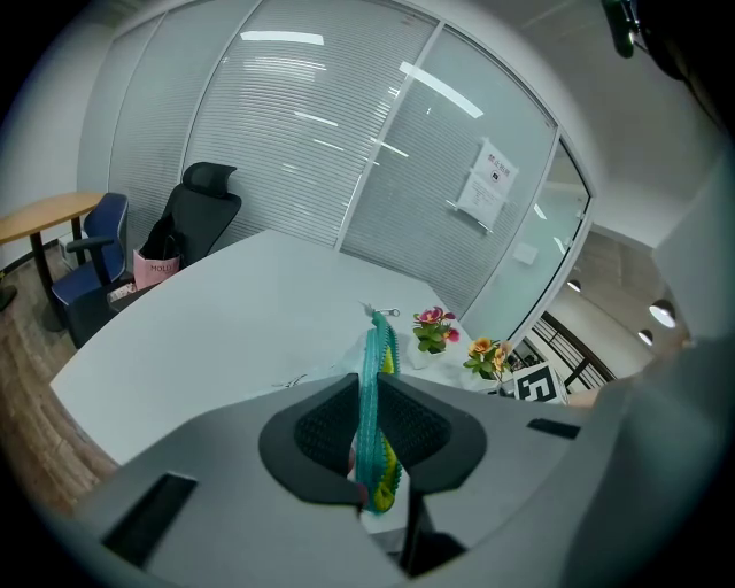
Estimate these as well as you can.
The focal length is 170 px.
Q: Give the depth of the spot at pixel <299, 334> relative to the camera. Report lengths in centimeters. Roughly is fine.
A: 35
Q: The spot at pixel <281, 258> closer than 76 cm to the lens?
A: Yep.
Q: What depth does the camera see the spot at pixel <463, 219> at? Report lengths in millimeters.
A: 940
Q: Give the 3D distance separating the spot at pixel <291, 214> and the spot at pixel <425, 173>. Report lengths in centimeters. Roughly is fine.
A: 76
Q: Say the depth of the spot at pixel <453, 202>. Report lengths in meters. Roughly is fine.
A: 0.89
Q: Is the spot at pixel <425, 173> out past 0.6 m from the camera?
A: Yep.
